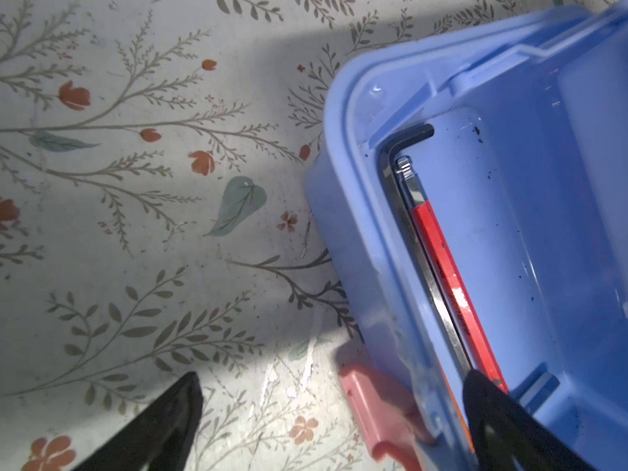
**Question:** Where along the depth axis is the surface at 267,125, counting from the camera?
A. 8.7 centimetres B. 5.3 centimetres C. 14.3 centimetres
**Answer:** C

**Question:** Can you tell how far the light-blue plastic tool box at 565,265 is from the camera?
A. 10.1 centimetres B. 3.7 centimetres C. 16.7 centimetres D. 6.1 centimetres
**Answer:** C

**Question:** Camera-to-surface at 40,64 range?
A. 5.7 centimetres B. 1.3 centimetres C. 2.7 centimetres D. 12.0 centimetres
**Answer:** D

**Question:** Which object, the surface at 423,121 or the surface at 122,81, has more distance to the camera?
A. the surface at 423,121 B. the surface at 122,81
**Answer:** A

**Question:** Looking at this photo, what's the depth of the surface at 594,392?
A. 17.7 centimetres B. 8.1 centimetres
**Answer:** A

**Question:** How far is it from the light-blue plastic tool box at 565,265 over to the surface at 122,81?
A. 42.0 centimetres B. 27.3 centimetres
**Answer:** B

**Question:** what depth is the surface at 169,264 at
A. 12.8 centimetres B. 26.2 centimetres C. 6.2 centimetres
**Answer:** A

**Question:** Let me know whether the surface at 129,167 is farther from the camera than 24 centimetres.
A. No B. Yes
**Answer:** A

